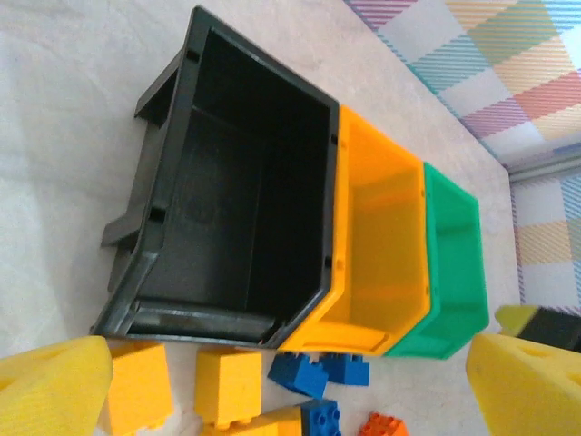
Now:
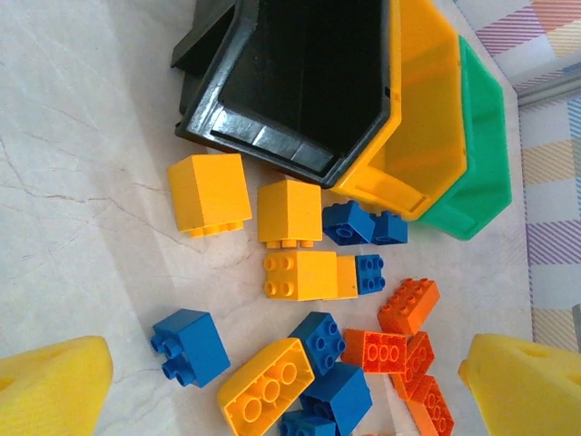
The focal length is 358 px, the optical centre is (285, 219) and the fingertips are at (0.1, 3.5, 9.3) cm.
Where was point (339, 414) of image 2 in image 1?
out of view
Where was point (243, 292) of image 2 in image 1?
out of view
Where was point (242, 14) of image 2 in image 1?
[143, 250]
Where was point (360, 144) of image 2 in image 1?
[302, 314]
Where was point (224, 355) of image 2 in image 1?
out of view
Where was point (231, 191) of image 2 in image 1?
[150, 390]
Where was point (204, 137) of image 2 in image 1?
[122, 336]
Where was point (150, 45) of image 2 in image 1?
[80, 225]
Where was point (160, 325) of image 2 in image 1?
out of view
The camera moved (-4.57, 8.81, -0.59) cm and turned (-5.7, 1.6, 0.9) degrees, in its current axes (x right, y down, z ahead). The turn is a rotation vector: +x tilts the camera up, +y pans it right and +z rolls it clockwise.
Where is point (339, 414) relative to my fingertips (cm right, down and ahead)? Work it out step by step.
Same point in image 1: out of view, so can't triangulate
Estimated depth ≈ 23.4 cm
Right of the camera ≈ 3.6 cm
Down from the camera ≈ 12.9 cm
From the fingertips = (right, down, depth) - fingertips = (3.6, 12.9, 23.4) - (0.1, 3.5, 9.3) = (3.5, 9.4, 14.1) cm
Is that point where the fingertips would close? no
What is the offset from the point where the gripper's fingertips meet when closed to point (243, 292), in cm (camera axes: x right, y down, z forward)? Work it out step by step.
Same point in image 1: out of view, so can't triangulate
Estimated depth ≈ 23.4 cm
Right of the camera = (x - centre x) × depth / focal length = (243 - 285) × 23.4 / 358 = -2.7 cm
Down from the camera = (y - centre y) × depth / focal length = (292 - 219) × 23.4 / 358 = 4.8 cm
From the fingertips = (right, down, depth) - fingertips = (-2.7, 4.8, 23.4) - (0.1, 3.5, 9.3) = (-2.8, 1.3, 14.1) cm
Is that point where the fingertips would close? no
